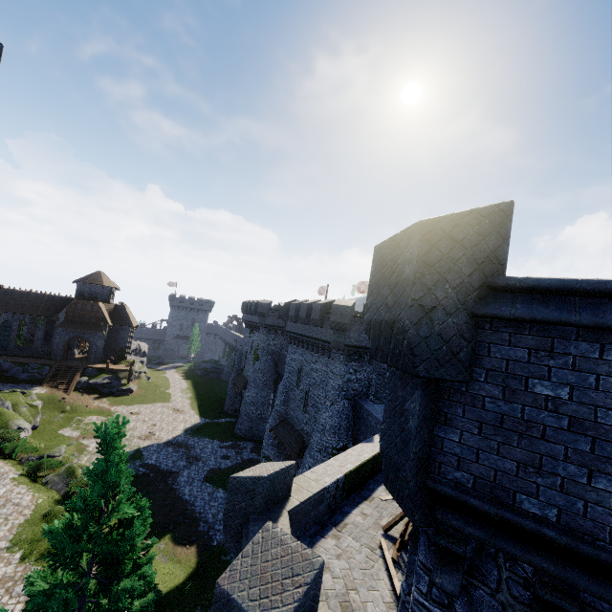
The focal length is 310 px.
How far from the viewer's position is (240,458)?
32688mm

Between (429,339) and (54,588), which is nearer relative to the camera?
(429,339)

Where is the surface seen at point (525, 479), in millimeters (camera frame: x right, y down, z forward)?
(2287, 1809, 3189)

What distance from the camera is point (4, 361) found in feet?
127

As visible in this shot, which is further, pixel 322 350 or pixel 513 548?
pixel 322 350

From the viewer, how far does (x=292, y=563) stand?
5293mm

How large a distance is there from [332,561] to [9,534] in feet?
60.2

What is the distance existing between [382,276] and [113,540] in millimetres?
11179

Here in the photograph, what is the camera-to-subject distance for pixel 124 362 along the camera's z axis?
1930 inches

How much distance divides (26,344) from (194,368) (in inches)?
1267

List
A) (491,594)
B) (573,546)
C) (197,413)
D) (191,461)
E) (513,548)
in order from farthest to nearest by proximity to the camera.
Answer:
1. (197,413)
2. (191,461)
3. (491,594)
4. (513,548)
5. (573,546)

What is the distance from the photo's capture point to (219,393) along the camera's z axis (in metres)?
55.1

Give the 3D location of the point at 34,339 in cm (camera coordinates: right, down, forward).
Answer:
(-4009, 502, 4525)

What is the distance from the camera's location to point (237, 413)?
45375 millimetres

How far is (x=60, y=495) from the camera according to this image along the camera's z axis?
20047 millimetres

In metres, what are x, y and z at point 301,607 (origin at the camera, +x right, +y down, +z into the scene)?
(-0.07, 4.76, 4.82)

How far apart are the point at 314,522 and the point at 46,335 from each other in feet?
176

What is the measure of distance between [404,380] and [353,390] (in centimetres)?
1920

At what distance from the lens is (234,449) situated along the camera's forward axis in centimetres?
3447

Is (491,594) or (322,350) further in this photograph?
(322,350)

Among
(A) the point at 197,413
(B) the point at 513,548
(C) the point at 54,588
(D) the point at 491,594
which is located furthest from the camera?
(A) the point at 197,413

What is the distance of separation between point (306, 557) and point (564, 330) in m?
5.41

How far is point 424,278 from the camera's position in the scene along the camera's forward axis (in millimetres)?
3520
